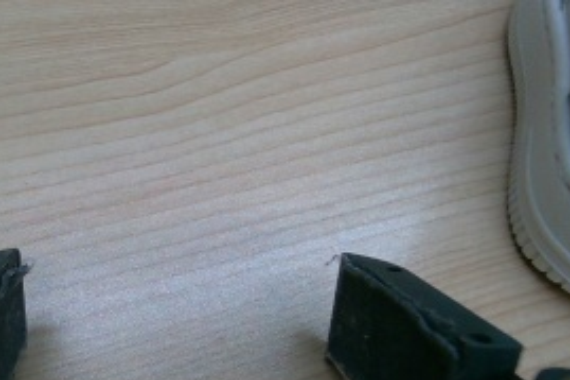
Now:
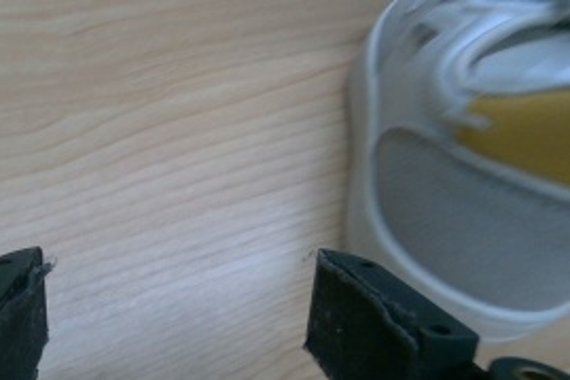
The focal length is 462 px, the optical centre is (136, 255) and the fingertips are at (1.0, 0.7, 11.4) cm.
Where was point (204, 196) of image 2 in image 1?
[333, 149]
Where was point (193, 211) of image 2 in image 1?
[321, 165]
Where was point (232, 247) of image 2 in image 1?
[368, 208]
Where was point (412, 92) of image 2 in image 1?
out of view
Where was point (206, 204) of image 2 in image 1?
[337, 159]
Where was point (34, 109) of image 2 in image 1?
[140, 49]
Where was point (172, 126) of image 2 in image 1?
[295, 72]
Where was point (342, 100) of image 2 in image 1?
[499, 49]
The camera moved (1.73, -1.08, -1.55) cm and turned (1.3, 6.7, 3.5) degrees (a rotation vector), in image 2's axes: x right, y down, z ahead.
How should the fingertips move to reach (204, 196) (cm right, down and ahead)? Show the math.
In image 1: (333, 149)
Lens distortion: small
Corrected for the turn = (333, 149) rotated by (-1.3, -6.7, -3.5) degrees = (265, 154)
Parallax in x = 265 - 204 = 61 px
Pixels from centre = 265 - 136 = 129 px
Depth = (focal length · move right - pixels from centre · move ahead) / parallax = (462 · 1.73 - 129 · (-1.55)) / 61 = (799.26 - (-199.95)) / 61 = 999.21 / 61 = 16.4 cm
Right of the camera = (x - centre x) · depth / focal length = (204 - 136) · 16.4 / 462 = 2.4 cm
Down from the camera = (y - centre y) · depth / focal length = (196 - 255) · 16.4 / 462 = -2.1 cm
From the fingertips = (right, down, depth) - fingertips = (2.4, -2.1, 16.4) - (1.0, 0.7, 11.4) = (1.4, -2.8, 5.0) cm
If I closed now, would that point be between the fingertips? no
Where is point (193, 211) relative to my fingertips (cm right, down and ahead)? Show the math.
In image 1: (321, 165)
Lens distortion: small
Corrected for the turn = (321, 165) rotated by (-1.3, -6.7, -3.5) degrees = (255, 170)
Parallax in x = 255 - 193 = 62 px
Pixels from centre = 255 - 136 = 119 px
Depth = (focal length · move right - pixels from centre · move ahead) / parallax = (462 · 1.73 - 119 · (-1.55)) / 62 = (799.26 - (-184.45)) / 62 = 983.71 / 62 = 15.9 cm
Right of the camera = (x - centre x) · depth / focal length = (193 - 136) · 15.9 / 462 = 2.0 cm
Down from the camera = (y - centre y) · depth / focal length = (211 - 255) · 15.9 / 462 = -1.5 cm
From the fingertips = (right, down, depth) - fingertips = (2.0, -1.5, 15.9) - (1.0, 0.7, 11.4) = (1.0, -2.2, 4.5) cm
If I closed now, would that point be between the fingertips? no
